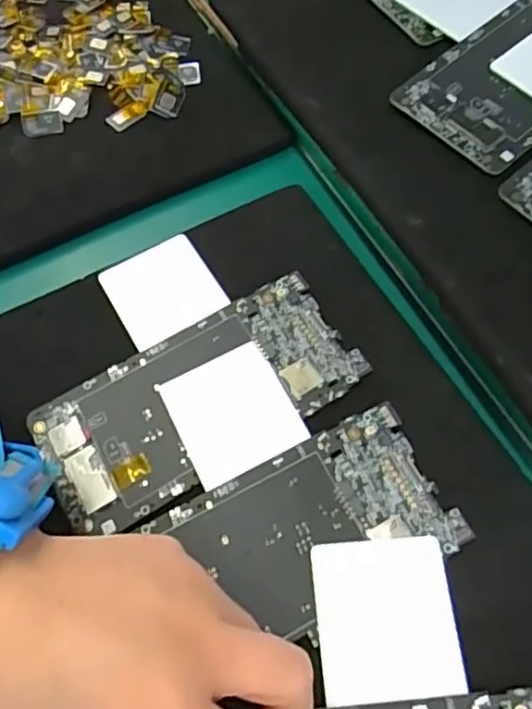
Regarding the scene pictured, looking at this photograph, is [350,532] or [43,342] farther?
[43,342]

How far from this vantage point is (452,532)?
11.08 inches

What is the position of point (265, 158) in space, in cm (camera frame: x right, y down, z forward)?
(-0.1, -12.6, 39.2)

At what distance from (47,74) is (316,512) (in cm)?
33.5

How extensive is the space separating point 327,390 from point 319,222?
10.4 centimetres

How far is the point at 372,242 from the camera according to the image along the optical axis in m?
0.35

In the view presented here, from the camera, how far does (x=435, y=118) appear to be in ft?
1.02

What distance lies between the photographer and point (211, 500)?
28.7 centimetres

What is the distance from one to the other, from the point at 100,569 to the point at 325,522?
0.333ft

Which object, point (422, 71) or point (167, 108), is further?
point (167, 108)

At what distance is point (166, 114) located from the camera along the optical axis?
0.40 meters

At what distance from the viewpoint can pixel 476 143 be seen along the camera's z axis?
305 mm

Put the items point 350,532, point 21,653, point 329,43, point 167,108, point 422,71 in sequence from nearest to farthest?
point 21,653
point 350,532
point 422,71
point 329,43
point 167,108

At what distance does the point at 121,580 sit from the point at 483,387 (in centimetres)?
19.7

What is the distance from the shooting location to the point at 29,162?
0.39 meters

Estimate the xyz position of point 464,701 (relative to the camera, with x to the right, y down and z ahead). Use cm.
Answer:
(7.5, 13.0, 25.6)

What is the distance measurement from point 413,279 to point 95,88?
0.25 metres

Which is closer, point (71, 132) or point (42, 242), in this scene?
point (42, 242)

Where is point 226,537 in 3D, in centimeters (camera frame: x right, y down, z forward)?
(-1.7, 7.7, 28.0)

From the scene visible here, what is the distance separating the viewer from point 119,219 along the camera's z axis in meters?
0.38

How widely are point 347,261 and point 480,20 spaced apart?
0.16 metres

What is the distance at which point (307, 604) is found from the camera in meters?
0.27

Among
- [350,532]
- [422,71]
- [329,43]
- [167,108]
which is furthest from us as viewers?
[167,108]
